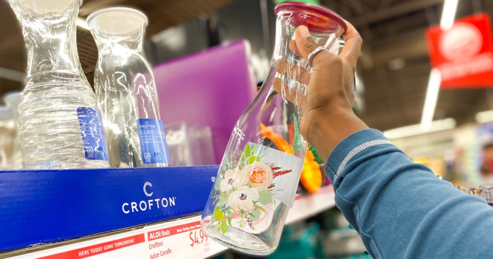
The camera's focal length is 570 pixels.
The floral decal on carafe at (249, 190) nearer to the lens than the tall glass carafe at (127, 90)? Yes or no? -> Yes
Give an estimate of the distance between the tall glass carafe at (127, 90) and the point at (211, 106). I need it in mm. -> 422 mm
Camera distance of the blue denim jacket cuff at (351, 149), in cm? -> 66.6 cm
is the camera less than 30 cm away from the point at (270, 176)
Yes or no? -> No
